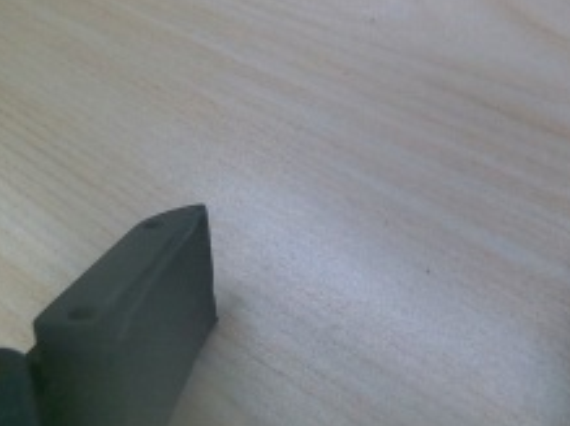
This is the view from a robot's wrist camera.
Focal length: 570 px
Seen from the camera, point column 508, row 175 lies at a depth of 11.5 cm.
Point column 508, row 175 lies at a distance from point column 84, row 235 of about 8.8 cm.
In camera coordinates, point column 81, row 190 has a depth of 12.6 cm.
The distance between the lens and point column 84, row 235 is 12.1 cm.
The estimated distance from point column 363, row 201 to point column 378, row 211 is 0.4 cm.
The camera's distance to point column 363, row 201 comes out to 11.6 cm.
Measured from the camera, point column 389, row 175 is 11.8 cm away.
